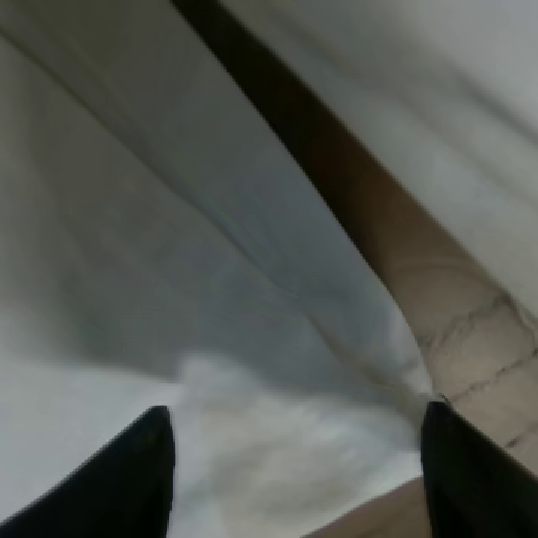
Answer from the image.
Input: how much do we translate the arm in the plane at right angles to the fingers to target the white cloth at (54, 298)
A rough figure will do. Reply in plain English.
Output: 52 millimeters left and 22 millimeters up to line up with the white cloth at (54, 298).
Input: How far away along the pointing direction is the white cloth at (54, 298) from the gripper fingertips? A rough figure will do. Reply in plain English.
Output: The white cloth at (54, 298): 20 millimeters.
